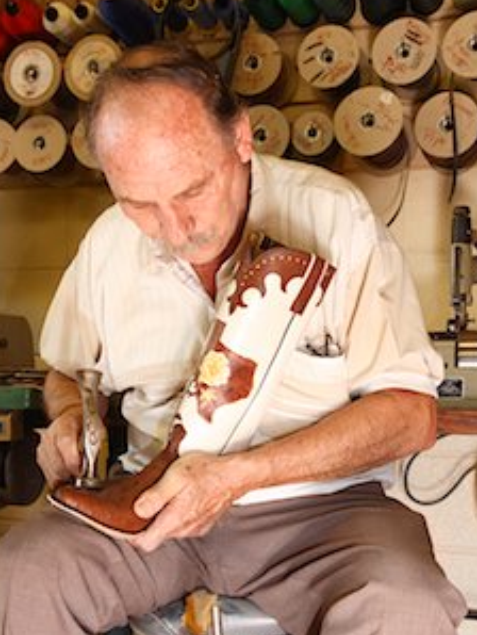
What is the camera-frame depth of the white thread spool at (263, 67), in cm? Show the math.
Edge pixels: (255, 30), (255, 102)
Physical size parallel to the image plane ≈ 16.2 cm
Size in the image = 102 - 30 = 72 px
Focal length ≈ 990 px
Distance = focal length · physical size / size in the image = 990 · 16.2 / 72 = 222.8 cm
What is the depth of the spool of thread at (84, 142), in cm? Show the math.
Edge pixels: (79, 119), (95, 170)
Physical size parallel to the image plane ≈ 12.5 cm
Size in the image = √((95 - 79)² + (170 - 119)²) = 53 px
Distance = focal length · physical size / size in the image = 990 · 12.5 / 53 = 233.5 cm
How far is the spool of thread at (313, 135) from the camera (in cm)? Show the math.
Edge pixels: (313, 107), (313, 162)
Physical size parallel to the image plane ≈ 12.2 cm
Size in the image = 162 - 107 = 55 px
Distance = focal length · physical size / size in the image = 990 · 12.2 / 55 = 219.6 cm
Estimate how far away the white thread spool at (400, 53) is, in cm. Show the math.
Edge pixels: (406, 17), (406, 99)
Physical size parallel to the image plane ≈ 17.4 cm
Size in the image = 99 - 17 = 82 px
Distance = focal length · physical size / size in the image = 990 · 17.4 / 82 = 210.1 cm
